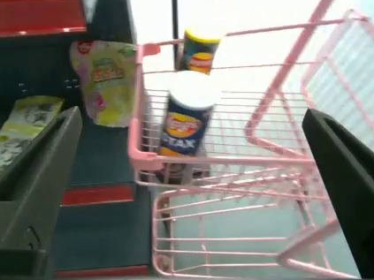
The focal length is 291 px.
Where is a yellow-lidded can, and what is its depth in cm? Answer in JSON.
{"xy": [201, 50], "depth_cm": 48.5}
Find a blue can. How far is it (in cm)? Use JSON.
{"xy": [189, 123], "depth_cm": 39.5}
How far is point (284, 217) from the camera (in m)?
1.043
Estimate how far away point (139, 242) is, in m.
0.939
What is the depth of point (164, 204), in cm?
104.5
